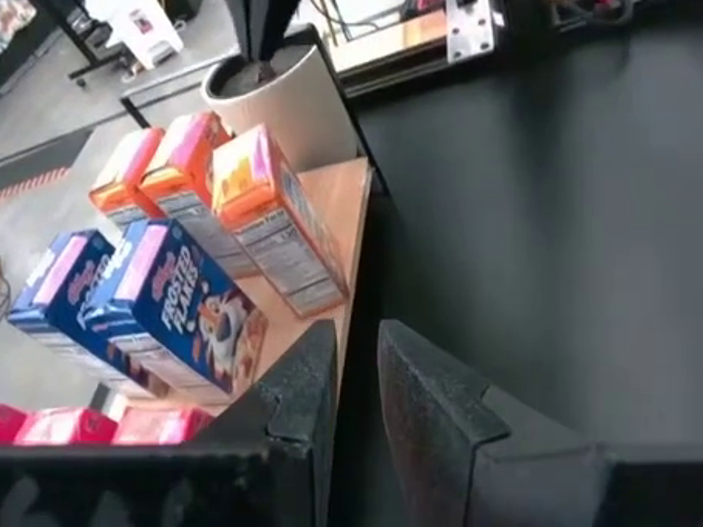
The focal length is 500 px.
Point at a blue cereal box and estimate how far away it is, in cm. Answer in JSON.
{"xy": [172, 309], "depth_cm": 30.0}
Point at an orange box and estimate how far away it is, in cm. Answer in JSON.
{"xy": [116, 195], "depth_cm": 37.8}
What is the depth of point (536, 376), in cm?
32.0
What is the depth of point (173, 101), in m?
3.244
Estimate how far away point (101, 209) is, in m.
0.391
